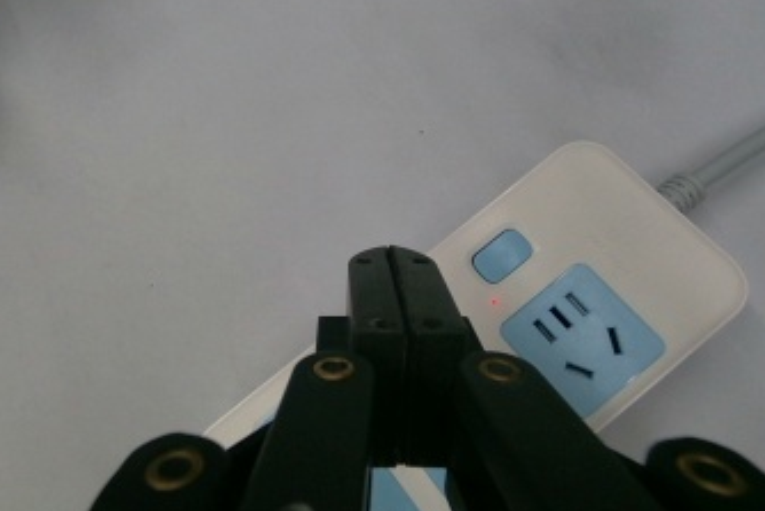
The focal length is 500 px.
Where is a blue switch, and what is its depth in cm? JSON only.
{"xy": [502, 255], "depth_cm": 15.5}
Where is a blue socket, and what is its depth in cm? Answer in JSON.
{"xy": [585, 340], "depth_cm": 14.4}
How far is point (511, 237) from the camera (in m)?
0.156
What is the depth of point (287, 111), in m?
0.216
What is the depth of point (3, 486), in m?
0.190
